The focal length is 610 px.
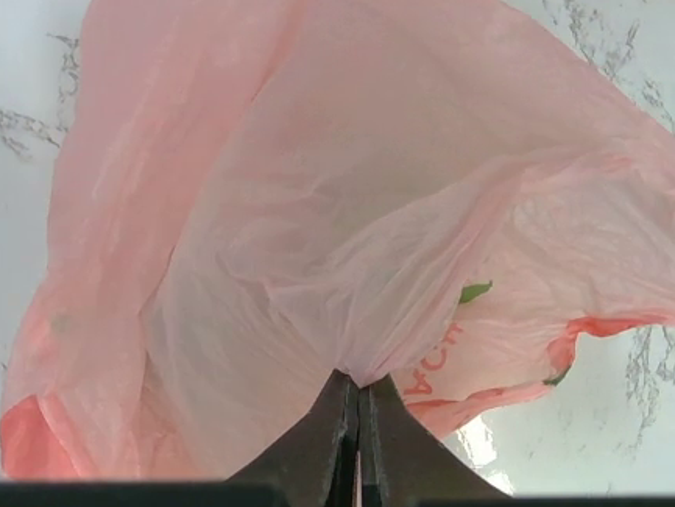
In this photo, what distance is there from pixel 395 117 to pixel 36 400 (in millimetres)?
196

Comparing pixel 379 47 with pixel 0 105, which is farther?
pixel 0 105

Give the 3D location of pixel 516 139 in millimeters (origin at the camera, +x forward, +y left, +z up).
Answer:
(253, -74, 47)

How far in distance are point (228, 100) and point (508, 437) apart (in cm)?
25.9

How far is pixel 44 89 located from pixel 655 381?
409 mm

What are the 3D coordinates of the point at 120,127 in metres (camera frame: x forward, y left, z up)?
(0.267, 0.092, 0.053)

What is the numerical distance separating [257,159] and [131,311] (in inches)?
3.51

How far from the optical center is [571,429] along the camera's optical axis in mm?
378

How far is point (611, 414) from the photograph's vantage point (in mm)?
382

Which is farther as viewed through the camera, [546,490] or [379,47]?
[546,490]

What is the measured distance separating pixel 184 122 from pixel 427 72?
0.10m

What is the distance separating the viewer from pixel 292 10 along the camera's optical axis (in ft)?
0.86

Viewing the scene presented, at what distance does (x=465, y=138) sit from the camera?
255 mm

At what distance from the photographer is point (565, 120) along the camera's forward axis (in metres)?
0.25

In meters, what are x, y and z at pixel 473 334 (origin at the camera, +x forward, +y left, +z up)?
(0.316, -0.071, -0.043)

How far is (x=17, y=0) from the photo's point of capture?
13.49 inches

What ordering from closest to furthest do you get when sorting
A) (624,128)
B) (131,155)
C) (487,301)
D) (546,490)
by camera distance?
(624,128) → (131,155) → (487,301) → (546,490)

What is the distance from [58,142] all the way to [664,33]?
37.7 centimetres

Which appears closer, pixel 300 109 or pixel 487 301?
pixel 300 109

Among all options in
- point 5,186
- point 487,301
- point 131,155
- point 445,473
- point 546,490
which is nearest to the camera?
point 445,473

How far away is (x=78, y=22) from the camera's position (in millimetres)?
347

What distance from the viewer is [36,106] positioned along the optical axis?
34.2cm

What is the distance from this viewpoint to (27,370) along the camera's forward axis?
0.27 m
